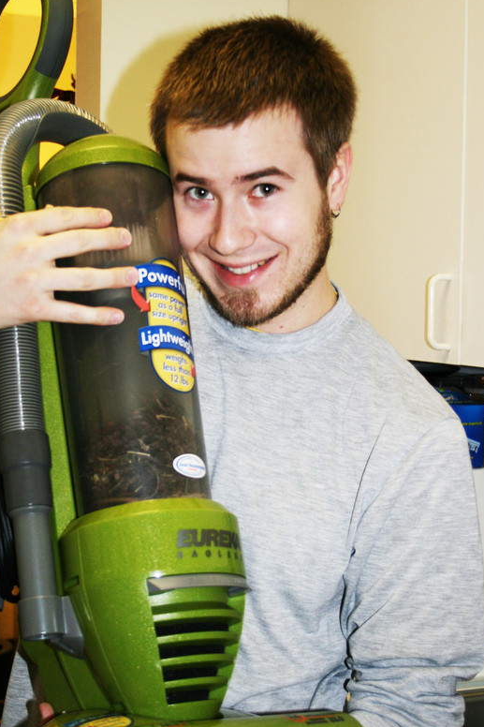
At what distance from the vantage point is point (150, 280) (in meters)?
0.78

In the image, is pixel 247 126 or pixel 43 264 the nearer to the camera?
pixel 43 264

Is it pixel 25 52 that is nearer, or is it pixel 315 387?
pixel 315 387

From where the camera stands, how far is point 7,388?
30.0 inches

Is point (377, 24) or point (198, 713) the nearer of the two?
point (198, 713)

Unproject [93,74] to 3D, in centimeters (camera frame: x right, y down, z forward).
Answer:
(-35, -68, 192)

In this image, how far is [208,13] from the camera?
1.95 m

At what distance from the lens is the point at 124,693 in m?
0.70

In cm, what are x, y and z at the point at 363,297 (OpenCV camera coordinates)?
(26, -14, 176)

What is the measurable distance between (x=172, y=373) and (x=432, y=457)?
33cm

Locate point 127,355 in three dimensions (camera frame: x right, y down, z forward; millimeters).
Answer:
(-106, -7, 751)

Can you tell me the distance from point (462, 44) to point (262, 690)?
3.78 ft

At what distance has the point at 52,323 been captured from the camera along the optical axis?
0.83 metres

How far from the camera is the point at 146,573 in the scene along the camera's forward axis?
672mm

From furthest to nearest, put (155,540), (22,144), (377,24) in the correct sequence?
1. (377,24)
2. (22,144)
3. (155,540)

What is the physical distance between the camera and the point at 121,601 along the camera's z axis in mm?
676

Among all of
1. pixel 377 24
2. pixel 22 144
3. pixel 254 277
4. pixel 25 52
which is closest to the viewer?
pixel 22 144

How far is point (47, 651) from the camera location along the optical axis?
77cm

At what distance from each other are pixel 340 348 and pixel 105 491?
404mm

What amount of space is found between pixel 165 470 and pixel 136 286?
178mm

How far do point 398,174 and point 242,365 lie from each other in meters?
0.80

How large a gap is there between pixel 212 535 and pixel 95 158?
1.26 ft

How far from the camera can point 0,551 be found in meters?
0.77
